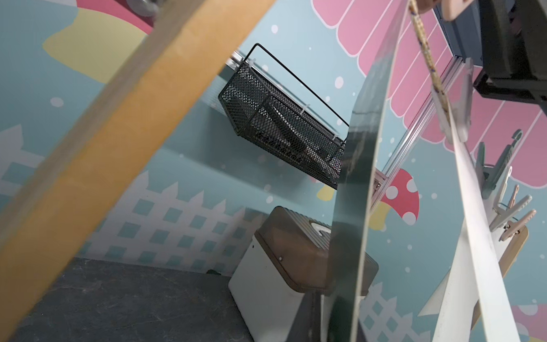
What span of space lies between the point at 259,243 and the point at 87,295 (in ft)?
0.966

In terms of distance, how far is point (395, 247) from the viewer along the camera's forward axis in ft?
2.834

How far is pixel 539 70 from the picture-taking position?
0.360 feet

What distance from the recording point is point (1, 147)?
0.465 metres

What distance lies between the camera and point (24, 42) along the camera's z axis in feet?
1.394

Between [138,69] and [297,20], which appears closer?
[138,69]

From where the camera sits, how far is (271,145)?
47.2cm

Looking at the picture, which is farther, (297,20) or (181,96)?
(297,20)

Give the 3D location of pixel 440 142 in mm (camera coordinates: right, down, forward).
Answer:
(576, -92, 848)

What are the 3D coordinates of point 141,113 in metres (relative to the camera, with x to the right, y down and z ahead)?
(-0.029, -0.013, 0.068)

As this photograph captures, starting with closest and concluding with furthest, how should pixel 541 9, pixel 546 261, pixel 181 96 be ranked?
pixel 181 96 → pixel 541 9 → pixel 546 261

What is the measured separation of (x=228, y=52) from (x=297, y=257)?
1.747 feet

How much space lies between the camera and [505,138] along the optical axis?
2.301 ft

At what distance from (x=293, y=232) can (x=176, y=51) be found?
0.554 meters

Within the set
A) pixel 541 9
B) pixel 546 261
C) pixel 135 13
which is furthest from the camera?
pixel 546 261

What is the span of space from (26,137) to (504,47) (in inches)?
23.35

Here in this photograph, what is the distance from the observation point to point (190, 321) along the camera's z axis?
0.546 m

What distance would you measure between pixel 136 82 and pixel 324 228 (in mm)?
720

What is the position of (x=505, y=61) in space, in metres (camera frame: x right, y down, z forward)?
(0.132, -0.058, 0.130)

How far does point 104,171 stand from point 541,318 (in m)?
0.885

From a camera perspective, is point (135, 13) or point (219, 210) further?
point (219, 210)

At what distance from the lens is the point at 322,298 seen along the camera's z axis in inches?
3.99

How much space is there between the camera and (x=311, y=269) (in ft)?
1.819
